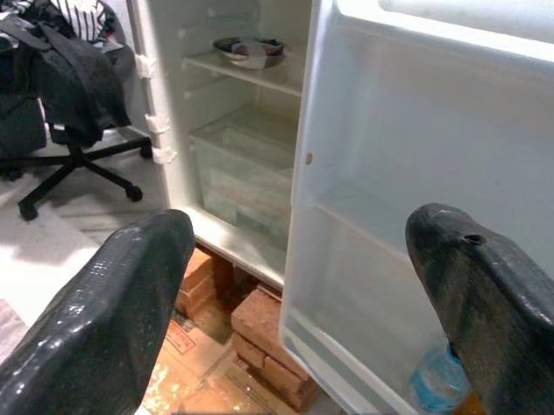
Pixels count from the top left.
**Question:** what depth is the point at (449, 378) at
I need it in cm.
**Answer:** 43.1

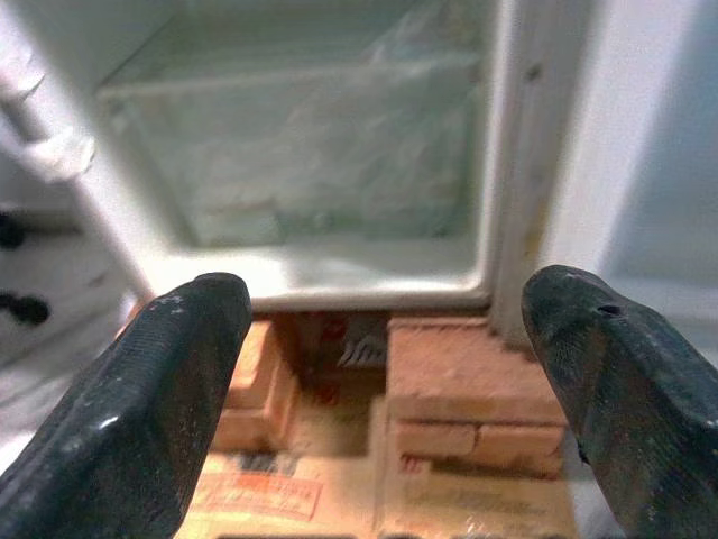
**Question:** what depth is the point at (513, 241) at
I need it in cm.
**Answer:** 40.8

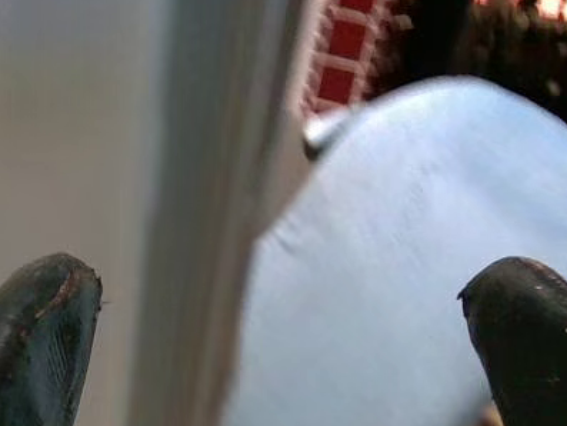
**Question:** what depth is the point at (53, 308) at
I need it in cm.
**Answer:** 7.7

